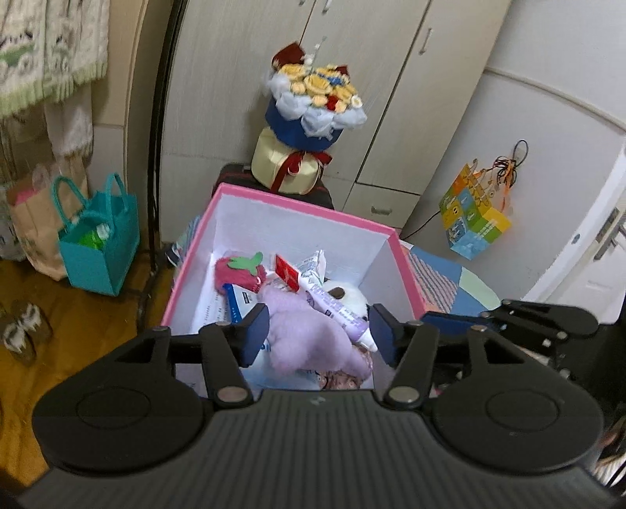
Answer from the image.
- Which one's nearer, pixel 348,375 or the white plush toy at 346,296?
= pixel 348,375
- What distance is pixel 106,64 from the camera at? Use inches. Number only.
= 22
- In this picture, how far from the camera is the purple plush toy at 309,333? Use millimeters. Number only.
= 198
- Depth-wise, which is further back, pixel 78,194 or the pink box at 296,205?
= pixel 78,194
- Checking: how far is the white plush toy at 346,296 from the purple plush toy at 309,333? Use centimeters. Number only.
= 9
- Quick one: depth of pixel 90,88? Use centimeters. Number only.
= 63
